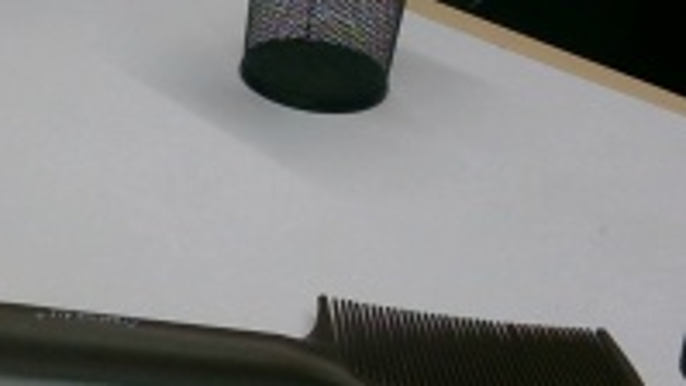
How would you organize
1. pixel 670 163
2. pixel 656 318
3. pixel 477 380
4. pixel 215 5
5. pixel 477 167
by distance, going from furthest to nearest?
pixel 215 5 → pixel 670 163 → pixel 477 167 → pixel 656 318 → pixel 477 380

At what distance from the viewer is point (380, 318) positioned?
0.256 m

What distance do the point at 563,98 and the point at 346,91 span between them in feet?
0.476

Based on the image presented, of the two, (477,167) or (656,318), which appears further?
(477,167)

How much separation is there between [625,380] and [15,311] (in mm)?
191

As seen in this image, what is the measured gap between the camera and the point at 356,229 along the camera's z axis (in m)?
0.307

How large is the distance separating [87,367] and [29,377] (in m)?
0.025

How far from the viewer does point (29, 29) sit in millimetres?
419

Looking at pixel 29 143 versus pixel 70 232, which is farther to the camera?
pixel 29 143

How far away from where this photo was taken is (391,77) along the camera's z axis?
1.451 ft

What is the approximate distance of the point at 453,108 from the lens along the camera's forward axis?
420mm

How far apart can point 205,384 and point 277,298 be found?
0.187 ft

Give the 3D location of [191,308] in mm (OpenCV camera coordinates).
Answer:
(-52, 39, 251)

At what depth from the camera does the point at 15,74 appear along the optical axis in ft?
1.209

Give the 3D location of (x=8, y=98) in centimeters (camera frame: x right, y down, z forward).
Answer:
(-16.2, -4.6, 34.8)

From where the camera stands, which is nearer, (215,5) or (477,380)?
(477,380)

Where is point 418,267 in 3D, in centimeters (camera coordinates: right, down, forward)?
(2.8, 2.9, 29.4)

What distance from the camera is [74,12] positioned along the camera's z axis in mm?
449

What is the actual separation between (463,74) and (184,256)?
249mm

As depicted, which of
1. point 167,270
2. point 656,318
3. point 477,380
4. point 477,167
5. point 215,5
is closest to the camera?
point 477,380

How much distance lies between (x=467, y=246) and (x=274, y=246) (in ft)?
0.262

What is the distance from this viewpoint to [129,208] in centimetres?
29.2

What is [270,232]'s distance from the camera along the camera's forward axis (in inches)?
11.64
